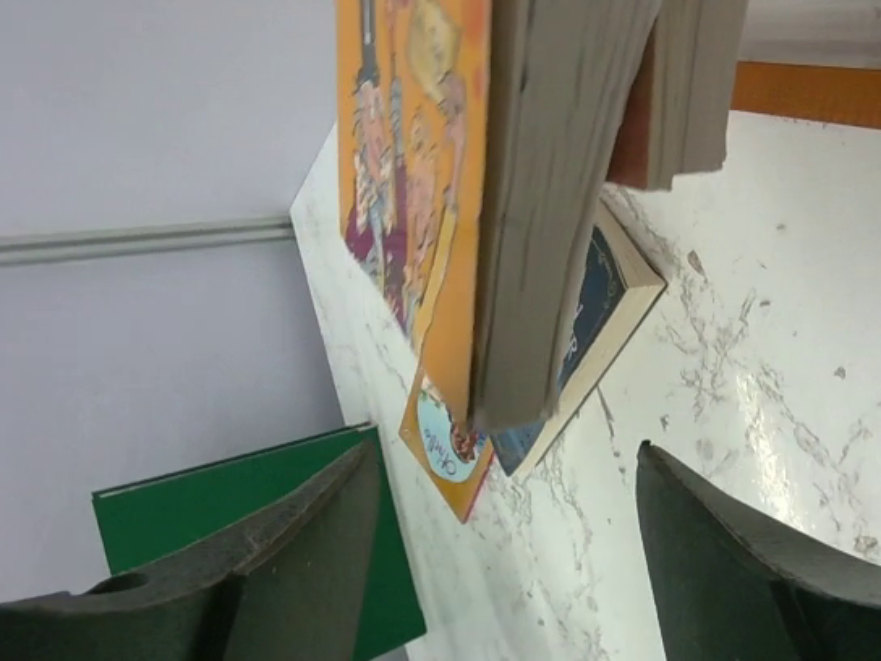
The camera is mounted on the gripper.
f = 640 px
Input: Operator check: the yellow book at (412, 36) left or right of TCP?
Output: left
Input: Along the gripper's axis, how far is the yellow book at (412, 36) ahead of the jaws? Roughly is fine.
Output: The yellow book at (412, 36): 2 in.
